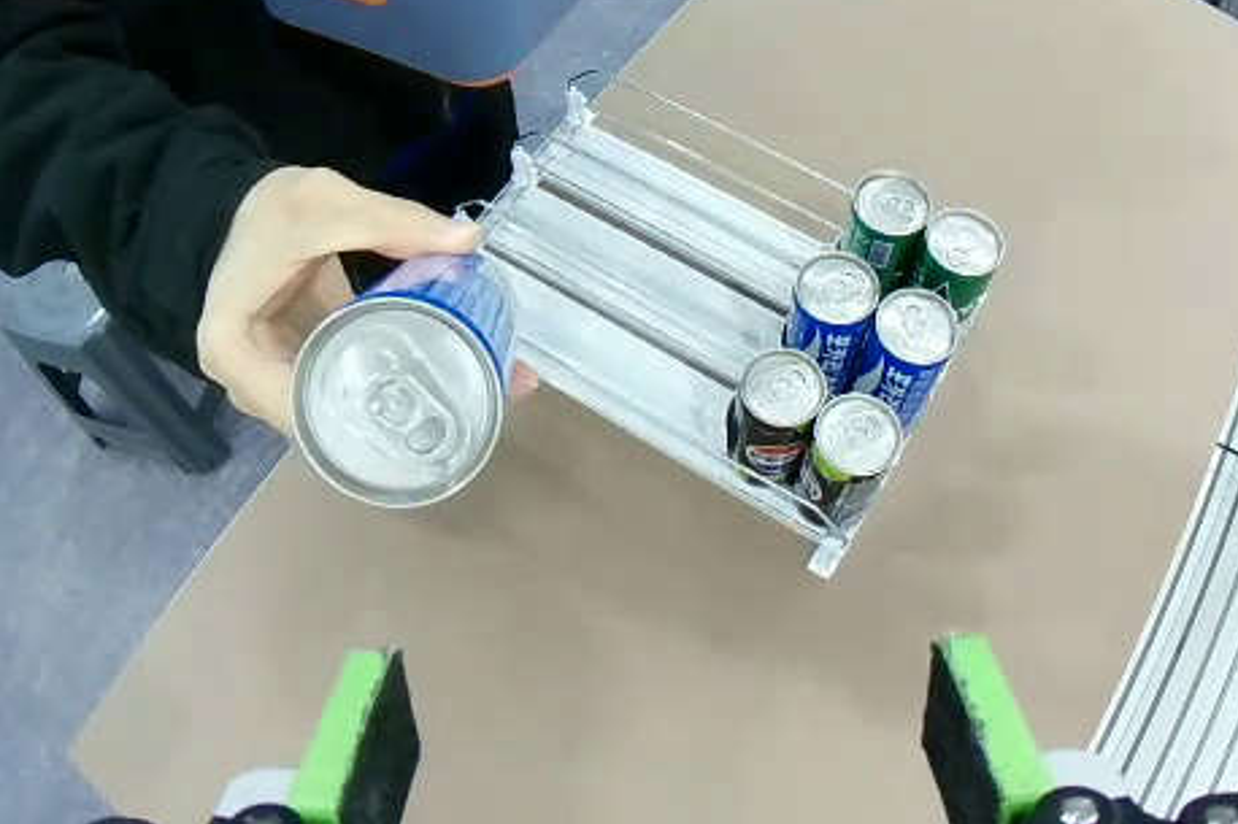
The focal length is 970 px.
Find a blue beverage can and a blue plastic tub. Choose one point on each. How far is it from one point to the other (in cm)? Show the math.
Blue beverage can: at (912, 344), depth ≈ 56.3 cm
Blue plastic tub: at (460, 12), depth ≈ 43.3 cm
Difference across the image ≈ 28.8 cm
Depth difference = 56.3 − 43.3 = 13.0 cm
Total distance = √(difference across the image² + depth difference²) = √(28.8² + 13.0²) = 31.6 cm
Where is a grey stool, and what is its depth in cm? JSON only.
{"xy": [58, 322], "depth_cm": 126.4}
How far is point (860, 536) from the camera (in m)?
0.658
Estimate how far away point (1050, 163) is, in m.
0.799
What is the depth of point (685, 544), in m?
0.656
